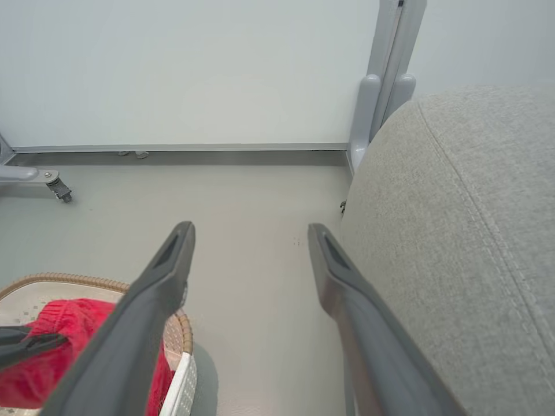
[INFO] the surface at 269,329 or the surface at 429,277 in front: The surface at 429,277
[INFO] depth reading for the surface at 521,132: 22.8 cm
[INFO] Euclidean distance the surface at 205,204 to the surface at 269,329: 32.9 cm
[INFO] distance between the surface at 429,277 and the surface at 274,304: 33.1 cm
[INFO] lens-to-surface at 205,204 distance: 66.3 cm
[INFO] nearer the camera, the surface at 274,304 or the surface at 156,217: The surface at 274,304
